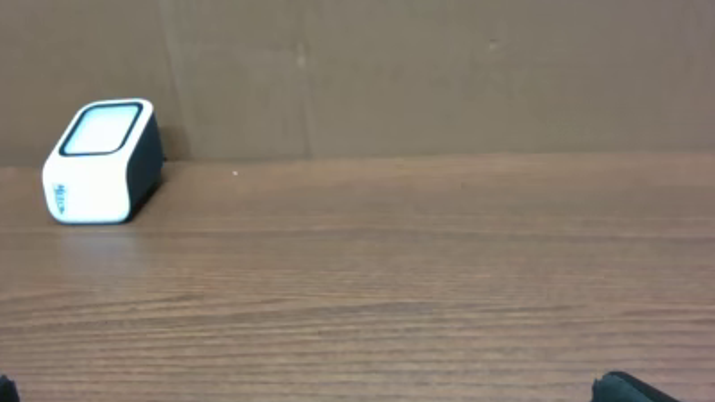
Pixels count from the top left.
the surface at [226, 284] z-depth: 18 in
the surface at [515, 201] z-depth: 21 in
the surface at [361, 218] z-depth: 21 in
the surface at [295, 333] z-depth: 15 in
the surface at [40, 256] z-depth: 20 in
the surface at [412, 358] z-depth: 14 in
